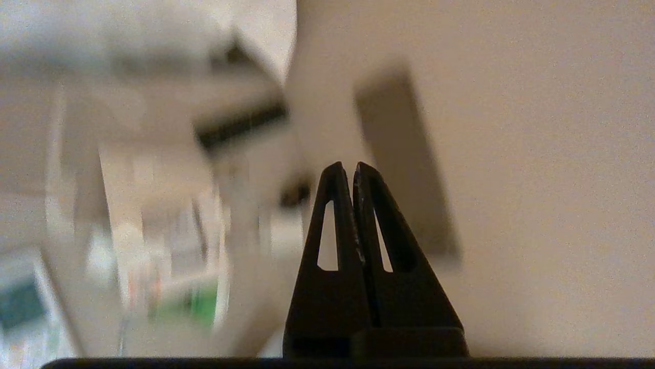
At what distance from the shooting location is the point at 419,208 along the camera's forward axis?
509 mm

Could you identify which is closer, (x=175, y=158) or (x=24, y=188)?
(x=24, y=188)

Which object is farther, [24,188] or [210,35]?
[210,35]

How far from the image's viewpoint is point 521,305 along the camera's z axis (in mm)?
438

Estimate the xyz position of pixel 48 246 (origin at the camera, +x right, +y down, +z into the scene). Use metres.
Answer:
(-0.301, 0.065, 0.359)

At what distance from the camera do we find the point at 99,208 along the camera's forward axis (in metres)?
0.388

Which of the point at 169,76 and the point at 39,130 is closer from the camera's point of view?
the point at 39,130

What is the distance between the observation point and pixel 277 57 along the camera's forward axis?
21.78 inches

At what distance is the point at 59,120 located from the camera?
1.225 ft

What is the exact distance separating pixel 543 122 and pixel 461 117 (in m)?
0.094

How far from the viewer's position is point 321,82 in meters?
0.577

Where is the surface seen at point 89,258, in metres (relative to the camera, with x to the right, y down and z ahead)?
(-0.272, 0.082, 0.378)

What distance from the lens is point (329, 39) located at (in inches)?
22.00

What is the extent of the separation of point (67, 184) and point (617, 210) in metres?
0.625

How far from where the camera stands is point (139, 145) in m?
0.426

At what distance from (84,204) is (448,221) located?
0.467 metres

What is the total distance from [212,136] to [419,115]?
1.001ft
